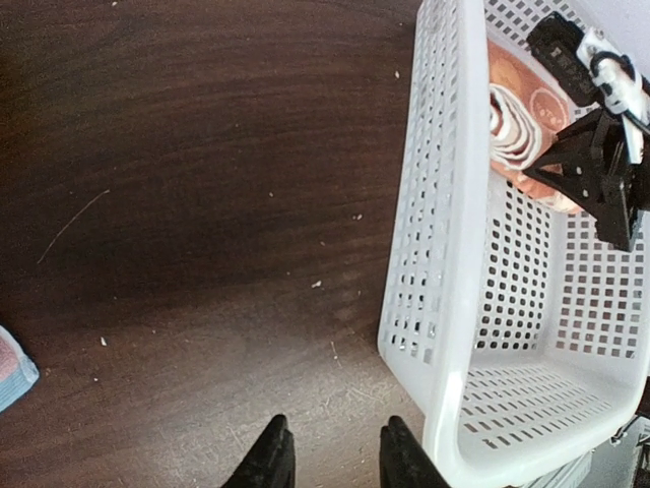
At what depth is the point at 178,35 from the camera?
0.532 ft

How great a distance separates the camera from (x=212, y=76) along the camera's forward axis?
0.171 metres

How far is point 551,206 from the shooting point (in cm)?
24.5

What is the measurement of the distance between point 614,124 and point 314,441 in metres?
0.275

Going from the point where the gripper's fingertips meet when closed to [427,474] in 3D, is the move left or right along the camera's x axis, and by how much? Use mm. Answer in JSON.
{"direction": "right", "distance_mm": 19}

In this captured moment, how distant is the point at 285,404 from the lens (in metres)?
0.182

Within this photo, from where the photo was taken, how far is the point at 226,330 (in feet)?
0.562

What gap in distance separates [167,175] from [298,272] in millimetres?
89

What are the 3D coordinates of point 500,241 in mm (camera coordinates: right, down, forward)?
(131, -10, 249)

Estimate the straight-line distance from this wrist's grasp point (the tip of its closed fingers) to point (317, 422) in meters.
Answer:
0.108

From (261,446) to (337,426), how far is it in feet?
0.450

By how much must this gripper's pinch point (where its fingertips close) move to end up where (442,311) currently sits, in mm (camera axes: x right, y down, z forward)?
(33, -35, 11)

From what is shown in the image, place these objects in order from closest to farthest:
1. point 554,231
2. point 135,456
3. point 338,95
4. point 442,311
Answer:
point 442,311 → point 135,456 → point 338,95 → point 554,231

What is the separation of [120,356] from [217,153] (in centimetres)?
12.0

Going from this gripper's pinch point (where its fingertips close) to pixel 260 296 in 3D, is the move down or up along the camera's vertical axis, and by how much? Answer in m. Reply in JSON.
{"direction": "up", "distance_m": 0.030}

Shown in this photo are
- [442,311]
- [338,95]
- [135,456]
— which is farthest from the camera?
[338,95]

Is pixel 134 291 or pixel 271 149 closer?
pixel 134 291

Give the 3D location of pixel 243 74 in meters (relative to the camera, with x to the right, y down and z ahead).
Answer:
(-0.053, -0.106, 0.178)

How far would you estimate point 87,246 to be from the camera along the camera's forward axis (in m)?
0.143

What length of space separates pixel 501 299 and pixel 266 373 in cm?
18.8

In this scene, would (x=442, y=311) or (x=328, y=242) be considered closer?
(x=442, y=311)

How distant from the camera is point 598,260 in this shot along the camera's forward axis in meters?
0.247

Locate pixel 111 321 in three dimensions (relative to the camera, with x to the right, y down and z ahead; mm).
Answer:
(-113, 34, 147)

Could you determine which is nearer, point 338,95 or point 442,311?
point 442,311

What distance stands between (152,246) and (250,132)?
82 millimetres

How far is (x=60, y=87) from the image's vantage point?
134 millimetres

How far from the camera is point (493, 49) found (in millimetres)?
236
